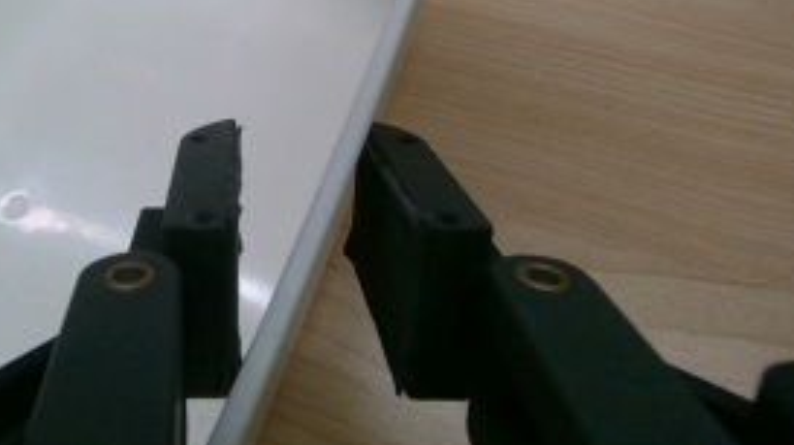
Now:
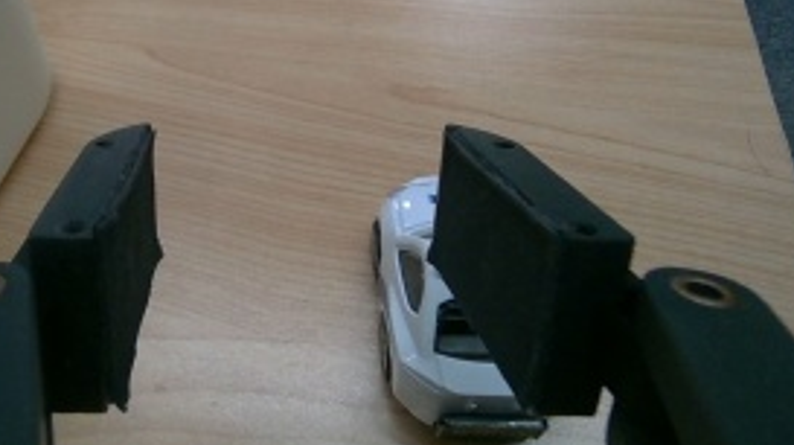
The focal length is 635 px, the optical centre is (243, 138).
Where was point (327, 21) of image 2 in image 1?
out of view
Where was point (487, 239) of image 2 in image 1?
on the gripper
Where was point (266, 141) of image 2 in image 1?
[666, 69]
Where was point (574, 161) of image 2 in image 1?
out of view
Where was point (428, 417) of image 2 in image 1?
out of view
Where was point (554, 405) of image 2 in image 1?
on the gripper
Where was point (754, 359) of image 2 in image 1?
on the gripper
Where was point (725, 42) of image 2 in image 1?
out of view
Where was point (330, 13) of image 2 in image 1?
out of view
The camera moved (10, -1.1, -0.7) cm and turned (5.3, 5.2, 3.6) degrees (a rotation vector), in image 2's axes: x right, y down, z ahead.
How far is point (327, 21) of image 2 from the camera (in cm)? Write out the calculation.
In image 1: out of view, so can't triangulate
Depth by eye ~ 23.7 cm
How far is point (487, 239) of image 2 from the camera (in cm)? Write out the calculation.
In image 1: it moves with the camera, so can't triangulate
Depth by eye ~ 8.5 cm
